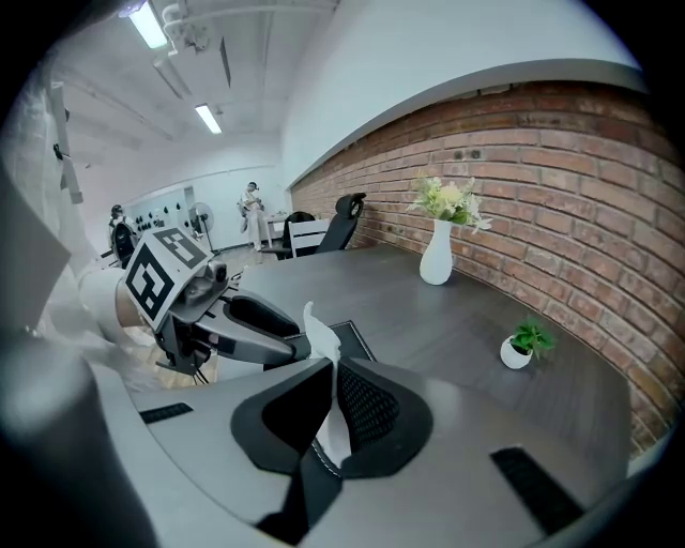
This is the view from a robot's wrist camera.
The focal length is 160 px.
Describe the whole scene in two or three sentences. A gripper with black fingers holds something thin and white over a dark table, with a second gripper bearing black-and-white square markers to its left. A vase of flowers and a small potted plant stand on the table beside a red brick wall. In the background are chairs, a standing fan and people in a white room with ceiling lights.
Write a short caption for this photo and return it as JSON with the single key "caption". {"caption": "Two grippers at work over a dark table beside a brick wall"}
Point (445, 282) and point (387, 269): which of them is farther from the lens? point (387, 269)
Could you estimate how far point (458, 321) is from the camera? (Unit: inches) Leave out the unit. 13.0
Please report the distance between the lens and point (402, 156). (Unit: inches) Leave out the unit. 26.5
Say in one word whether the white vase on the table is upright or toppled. Upright
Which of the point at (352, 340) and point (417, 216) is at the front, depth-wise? point at (352, 340)
